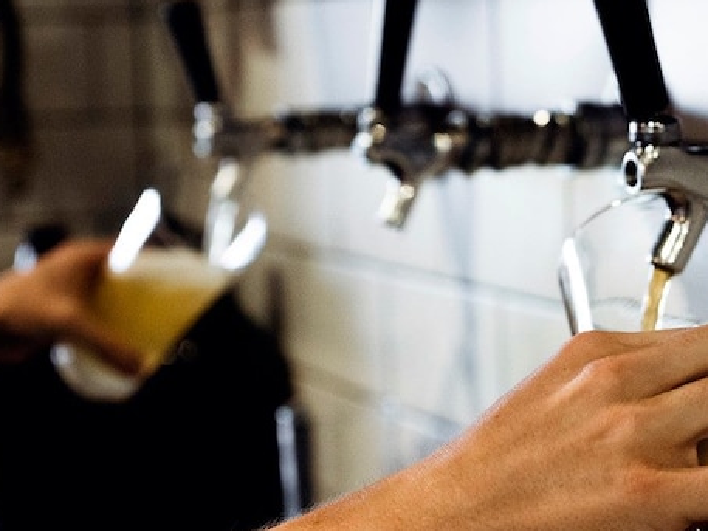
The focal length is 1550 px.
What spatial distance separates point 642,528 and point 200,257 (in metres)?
0.74

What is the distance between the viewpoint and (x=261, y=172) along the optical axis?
1505 millimetres

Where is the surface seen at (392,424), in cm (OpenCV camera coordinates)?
(3, 13, 127)

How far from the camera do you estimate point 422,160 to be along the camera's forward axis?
89cm

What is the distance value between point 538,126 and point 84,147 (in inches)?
37.2

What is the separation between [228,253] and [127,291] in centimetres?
9

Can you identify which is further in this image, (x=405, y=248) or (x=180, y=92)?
(x=180, y=92)

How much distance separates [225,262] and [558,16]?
343mm

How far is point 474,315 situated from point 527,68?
0.20 m

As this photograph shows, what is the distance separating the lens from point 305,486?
4.47 ft

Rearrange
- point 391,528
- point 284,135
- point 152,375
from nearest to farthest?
point 391,528
point 284,135
point 152,375

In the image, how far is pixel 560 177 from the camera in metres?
1.01

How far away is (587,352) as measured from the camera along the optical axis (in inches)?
21.8

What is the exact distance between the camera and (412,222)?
1.22 meters

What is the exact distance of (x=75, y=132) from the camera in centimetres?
174

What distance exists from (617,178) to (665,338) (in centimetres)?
40

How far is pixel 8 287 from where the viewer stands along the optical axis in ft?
4.18

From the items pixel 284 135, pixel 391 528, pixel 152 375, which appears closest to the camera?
pixel 391 528

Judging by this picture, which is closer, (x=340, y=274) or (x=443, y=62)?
(x=443, y=62)

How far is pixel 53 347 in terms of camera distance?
1.34 m

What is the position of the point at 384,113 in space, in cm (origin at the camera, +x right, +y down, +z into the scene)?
(2, -9, 90)

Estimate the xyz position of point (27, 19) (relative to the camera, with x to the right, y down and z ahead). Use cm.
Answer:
(-36, -27, 171)
